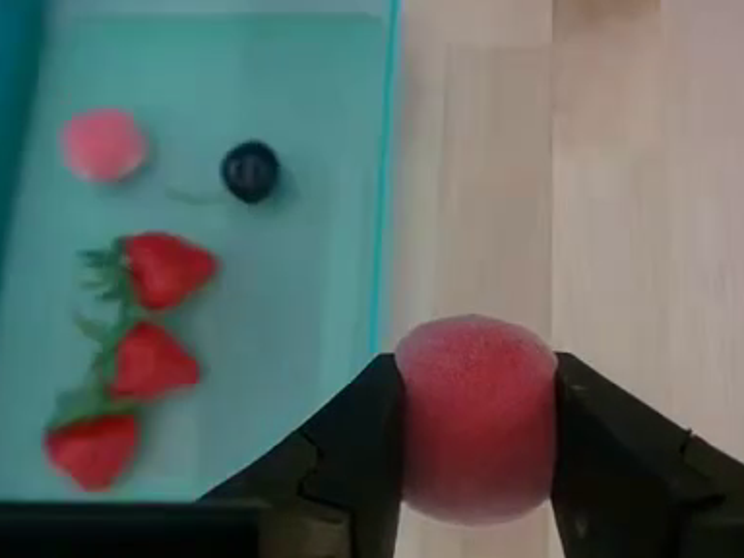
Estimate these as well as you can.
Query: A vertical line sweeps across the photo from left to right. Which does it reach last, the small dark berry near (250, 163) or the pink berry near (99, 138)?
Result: the small dark berry
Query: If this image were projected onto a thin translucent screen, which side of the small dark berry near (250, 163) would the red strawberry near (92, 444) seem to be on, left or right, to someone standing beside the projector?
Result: left
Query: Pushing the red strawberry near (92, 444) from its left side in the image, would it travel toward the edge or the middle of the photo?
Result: the middle
